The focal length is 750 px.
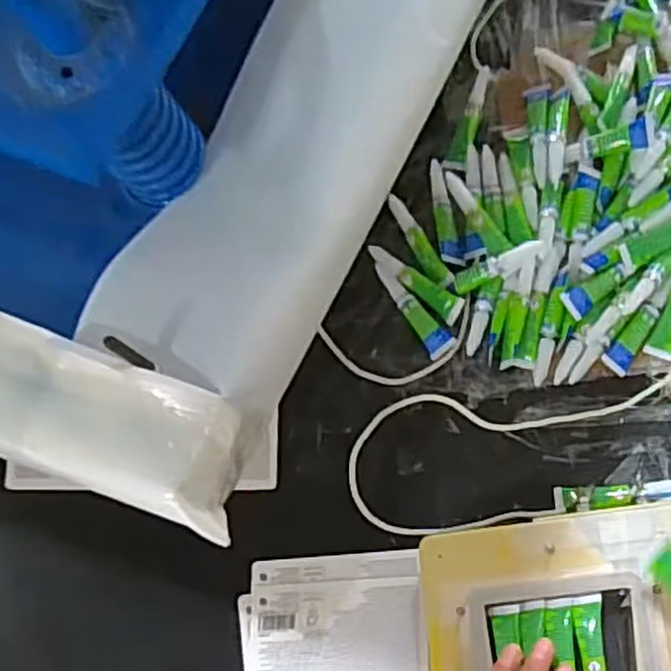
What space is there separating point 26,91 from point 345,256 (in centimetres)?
14.7

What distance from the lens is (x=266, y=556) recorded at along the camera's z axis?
1.631 feet

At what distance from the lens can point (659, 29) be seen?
54.9 cm

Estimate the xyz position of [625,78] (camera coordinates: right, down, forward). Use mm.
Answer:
(207, -179, 543)

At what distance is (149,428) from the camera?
0.367 metres

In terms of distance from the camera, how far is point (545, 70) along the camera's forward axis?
0.572m

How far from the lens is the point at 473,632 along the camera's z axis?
0.410 metres

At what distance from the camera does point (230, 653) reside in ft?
1.579

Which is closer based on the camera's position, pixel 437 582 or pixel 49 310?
pixel 49 310

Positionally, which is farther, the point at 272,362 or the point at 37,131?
the point at 272,362

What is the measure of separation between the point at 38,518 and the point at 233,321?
0.255 m

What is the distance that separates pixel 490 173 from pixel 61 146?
0.298 metres

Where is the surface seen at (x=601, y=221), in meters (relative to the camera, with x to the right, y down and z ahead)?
(0.181, -0.077, 0.508)

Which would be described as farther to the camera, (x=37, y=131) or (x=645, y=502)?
(x=645, y=502)

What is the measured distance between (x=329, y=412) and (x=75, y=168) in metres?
0.229

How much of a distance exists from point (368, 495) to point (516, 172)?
0.247m

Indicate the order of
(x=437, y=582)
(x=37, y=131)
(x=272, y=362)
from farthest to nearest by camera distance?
(x=437, y=582)
(x=272, y=362)
(x=37, y=131)

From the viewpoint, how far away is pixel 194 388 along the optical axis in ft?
1.202

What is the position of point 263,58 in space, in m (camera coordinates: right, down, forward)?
(-0.030, -0.131, 0.420)

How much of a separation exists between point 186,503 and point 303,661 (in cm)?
16.2

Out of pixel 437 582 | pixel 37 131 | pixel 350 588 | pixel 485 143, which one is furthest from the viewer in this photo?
pixel 485 143

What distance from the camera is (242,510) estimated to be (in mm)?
502

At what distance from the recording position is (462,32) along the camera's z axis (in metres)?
0.438
